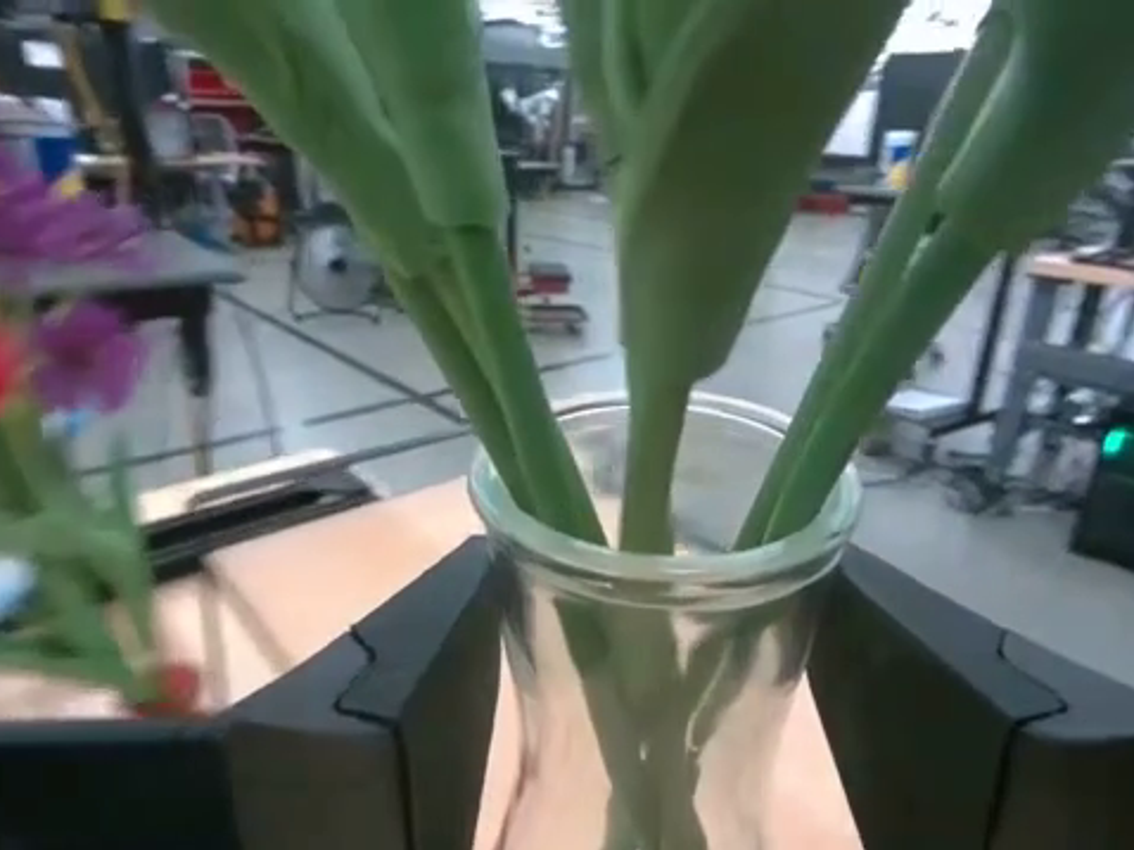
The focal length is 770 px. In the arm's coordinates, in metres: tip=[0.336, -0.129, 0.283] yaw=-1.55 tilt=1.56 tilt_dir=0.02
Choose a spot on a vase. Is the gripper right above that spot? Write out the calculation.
Vase: pixel (655, 639)
Where the gripper would land: (650, 560)
Offset right in the picture ≈ -0.003 m
Offset up in the picture ≈ -0.025 m
Picture right, in the arm's axes = (cos(yaw), sin(yaw)) = (cos(-1.55), sin(-1.55)) = (0.021, -1.000)
Picture up, in the arm's axes = (-sin(yaw), cos(yaw)) = (1.000, 0.021)
Move = offset right × picture right + offset up × picture up = -0.003 × (0.021, -1.000) + (-0.025) × (1.000, 0.021) = (-0.025, 0.002) m
Goal = tip + move = (0.336, -0.129) + (-0.025, 0.002) = (0.311, -0.127) m
Distance to move = √((-0.025)² + 0.002²) = 0.025 m
Lined up (within 0.02 m)? 0.025 ≥ 0.02, so no
